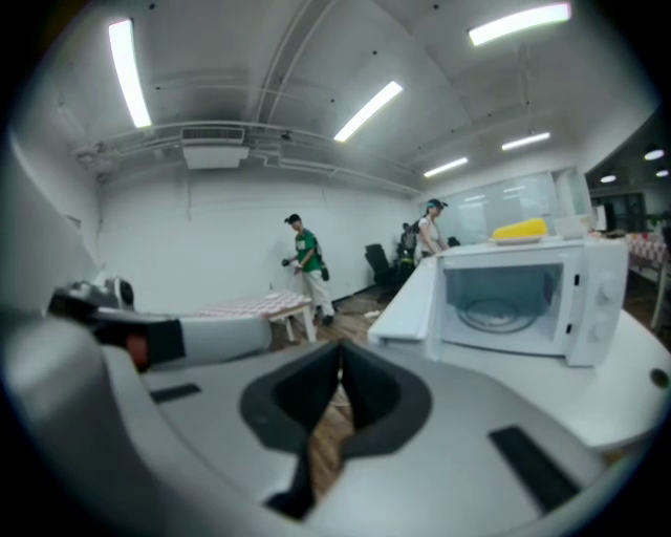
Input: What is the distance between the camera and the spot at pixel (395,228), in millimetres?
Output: about 4761 mm
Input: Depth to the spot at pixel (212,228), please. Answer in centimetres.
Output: about 216.7 cm
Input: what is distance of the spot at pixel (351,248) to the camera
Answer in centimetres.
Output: about 372.2 cm
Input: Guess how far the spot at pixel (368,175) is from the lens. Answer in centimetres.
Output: about 346.5 cm
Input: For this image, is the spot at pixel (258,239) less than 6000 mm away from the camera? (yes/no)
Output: yes
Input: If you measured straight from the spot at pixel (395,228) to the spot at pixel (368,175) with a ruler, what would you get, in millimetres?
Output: about 1954 mm
